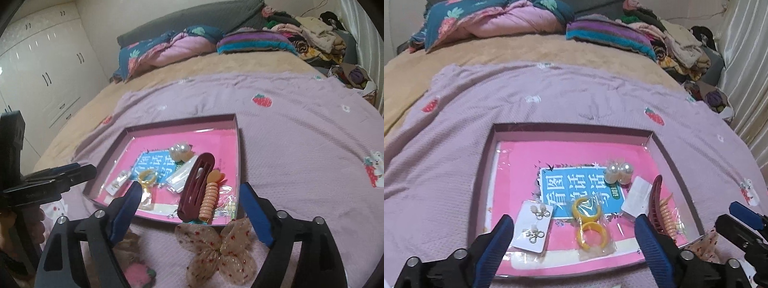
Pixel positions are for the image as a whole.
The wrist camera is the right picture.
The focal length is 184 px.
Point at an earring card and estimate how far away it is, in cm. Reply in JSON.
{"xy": [534, 223], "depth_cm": 20.5}
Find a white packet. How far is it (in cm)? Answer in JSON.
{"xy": [637, 197], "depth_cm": 25.1}
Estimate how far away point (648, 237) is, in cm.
9.3
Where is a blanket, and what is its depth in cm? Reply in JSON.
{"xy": [423, 165], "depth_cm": 23.0}
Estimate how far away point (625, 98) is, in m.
0.468
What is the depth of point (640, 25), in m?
1.121
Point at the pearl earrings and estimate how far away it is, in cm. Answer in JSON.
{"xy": [618, 171], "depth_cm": 25.9}
